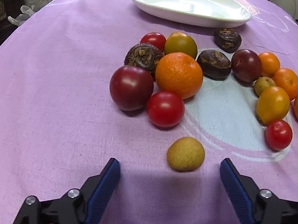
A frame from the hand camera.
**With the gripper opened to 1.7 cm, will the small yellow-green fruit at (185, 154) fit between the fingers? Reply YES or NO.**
NO

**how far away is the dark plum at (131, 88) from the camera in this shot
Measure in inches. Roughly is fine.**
Its depth is about 5 in.

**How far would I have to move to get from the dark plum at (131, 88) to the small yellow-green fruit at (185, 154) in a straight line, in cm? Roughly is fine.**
That's roughly 6 cm.

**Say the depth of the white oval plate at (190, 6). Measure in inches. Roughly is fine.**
Estimated at 12 in.

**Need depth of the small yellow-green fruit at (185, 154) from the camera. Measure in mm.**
I'd say 111 mm.

